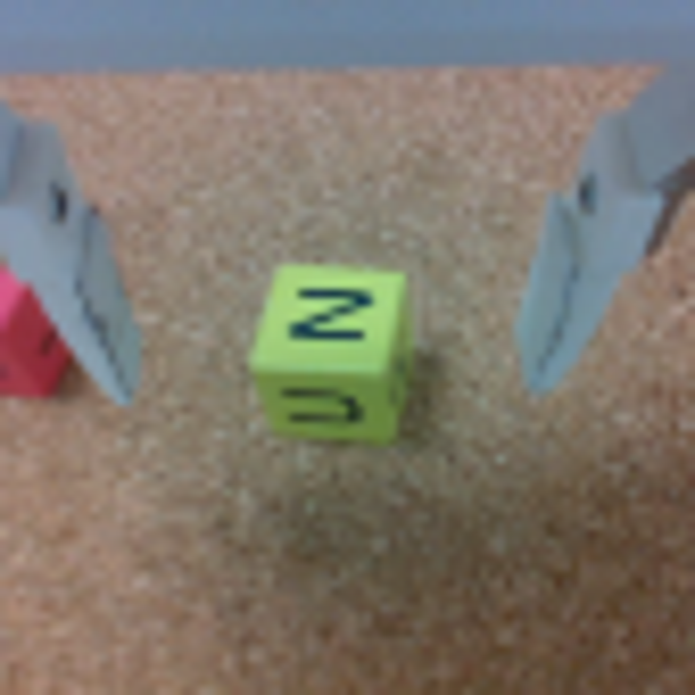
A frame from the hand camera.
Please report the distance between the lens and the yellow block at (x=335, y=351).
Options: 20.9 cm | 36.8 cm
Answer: 20.9 cm
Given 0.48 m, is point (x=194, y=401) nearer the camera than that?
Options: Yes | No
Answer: Yes
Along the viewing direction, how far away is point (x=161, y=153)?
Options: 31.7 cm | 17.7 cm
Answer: 31.7 cm
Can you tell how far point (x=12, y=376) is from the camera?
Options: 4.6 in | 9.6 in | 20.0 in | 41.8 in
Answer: 9.6 in
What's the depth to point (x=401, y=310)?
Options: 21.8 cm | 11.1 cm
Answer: 21.8 cm
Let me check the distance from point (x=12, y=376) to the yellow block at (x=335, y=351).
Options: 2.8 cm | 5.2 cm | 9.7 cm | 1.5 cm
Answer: 9.7 cm
